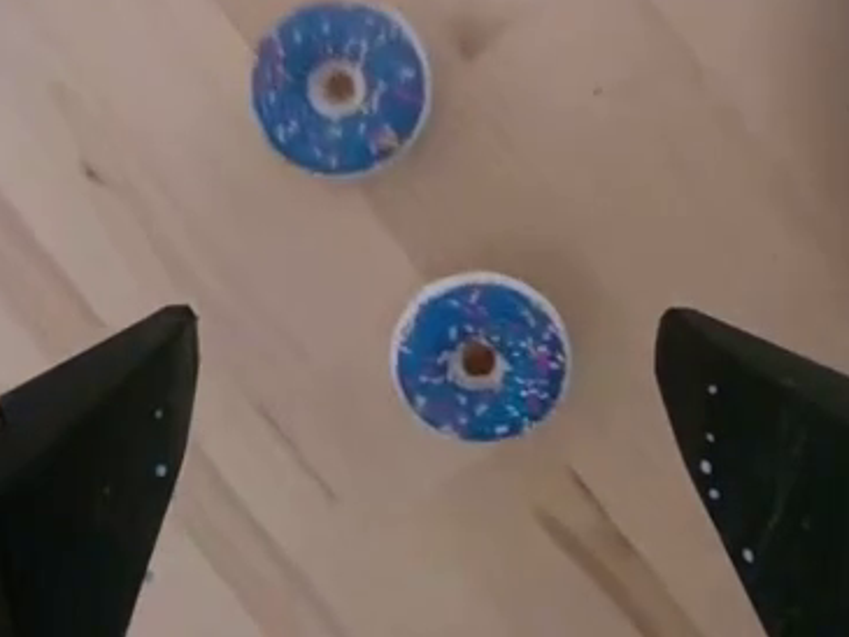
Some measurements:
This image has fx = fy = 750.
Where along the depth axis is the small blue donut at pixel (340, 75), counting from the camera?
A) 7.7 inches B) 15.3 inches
A
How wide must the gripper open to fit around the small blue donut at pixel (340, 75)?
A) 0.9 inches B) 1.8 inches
B
